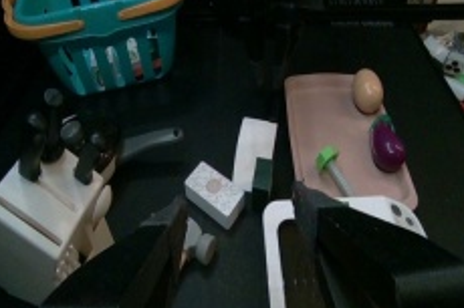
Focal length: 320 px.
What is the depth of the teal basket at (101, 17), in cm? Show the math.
Physical span ~ 22.2 cm
Edges: (16, 36), (180, 3)
Span in the image = sqrt((180 - 16)**2 + (36 - 3)**2) = 167 px
Depth = focal length * physical span / span in the image = 320 * 22.2 / 167 = 42.5 cm
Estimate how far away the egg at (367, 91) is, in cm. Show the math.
Physical span ~ 4.2 cm
Edges: (352, 91), (382, 91)
Span in the image = 382 - 352 = 30 px
Depth = focal length * physical span / span in the image = 320 * 4.2 / 30 = 44.8 cm
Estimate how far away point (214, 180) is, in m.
0.389
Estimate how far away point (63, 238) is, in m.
0.251
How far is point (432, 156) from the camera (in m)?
0.429
